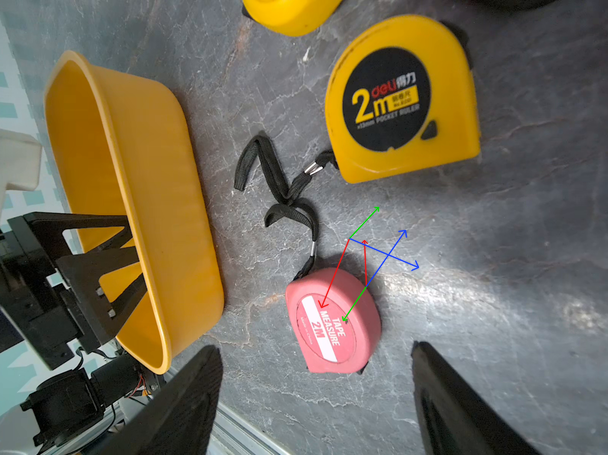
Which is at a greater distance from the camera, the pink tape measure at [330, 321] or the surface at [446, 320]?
the pink tape measure at [330, 321]
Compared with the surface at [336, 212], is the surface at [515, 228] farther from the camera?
no
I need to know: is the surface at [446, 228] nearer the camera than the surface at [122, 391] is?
yes
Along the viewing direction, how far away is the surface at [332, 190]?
approximately 15.4 cm
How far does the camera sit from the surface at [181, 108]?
approximately 22.0 cm
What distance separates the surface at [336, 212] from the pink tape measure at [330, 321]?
approximately 6.1 cm
